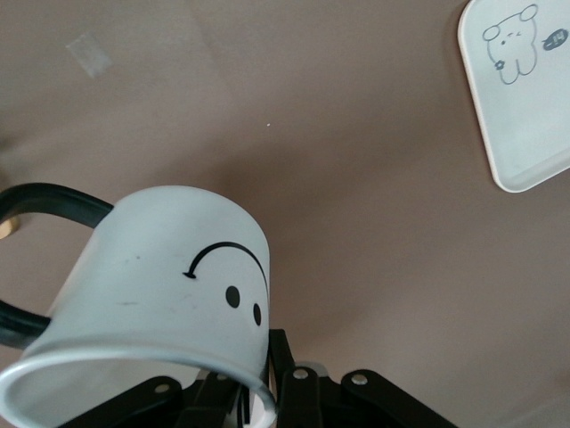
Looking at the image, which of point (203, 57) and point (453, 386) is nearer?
point (203, 57)

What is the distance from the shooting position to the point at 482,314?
46.2 cm

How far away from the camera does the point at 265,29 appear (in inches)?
12.03

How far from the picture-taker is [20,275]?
343 mm

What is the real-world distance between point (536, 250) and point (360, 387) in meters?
0.45

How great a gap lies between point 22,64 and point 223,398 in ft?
1.07

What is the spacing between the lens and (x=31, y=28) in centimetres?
27.8

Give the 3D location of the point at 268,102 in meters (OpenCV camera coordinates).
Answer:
(-0.018, -0.110, 0.326)

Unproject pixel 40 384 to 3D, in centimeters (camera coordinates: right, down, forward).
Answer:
(-9.1, 6.1, 12.6)

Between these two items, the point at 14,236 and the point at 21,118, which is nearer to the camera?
the point at 21,118

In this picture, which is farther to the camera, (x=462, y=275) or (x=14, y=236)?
(x=462, y=275)

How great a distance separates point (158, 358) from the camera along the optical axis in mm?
99

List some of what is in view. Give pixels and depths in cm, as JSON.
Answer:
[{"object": "cup", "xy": [170, 285], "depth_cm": 11.7}, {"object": "tray", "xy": [525, 116], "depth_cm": 37.3}]

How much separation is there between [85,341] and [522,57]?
43.9 cm

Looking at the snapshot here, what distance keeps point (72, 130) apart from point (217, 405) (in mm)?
304

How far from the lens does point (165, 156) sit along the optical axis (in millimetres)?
328

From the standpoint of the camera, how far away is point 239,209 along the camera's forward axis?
0.538 feet

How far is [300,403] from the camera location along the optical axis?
9.6 centimetres
